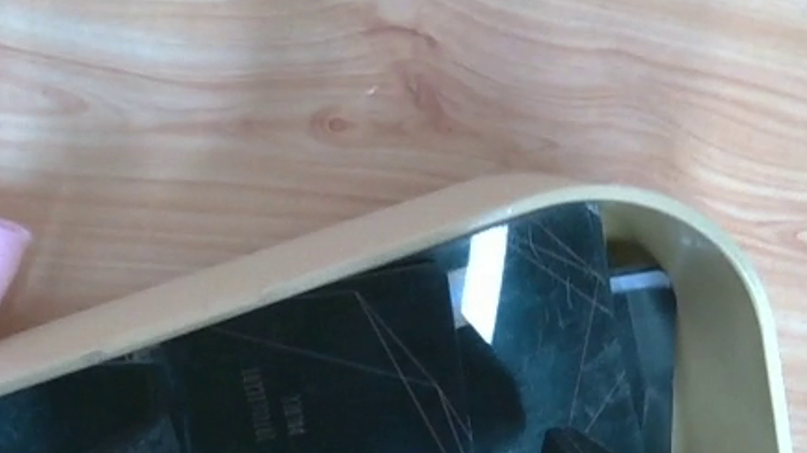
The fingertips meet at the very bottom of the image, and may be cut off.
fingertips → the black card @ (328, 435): 7 millimeters
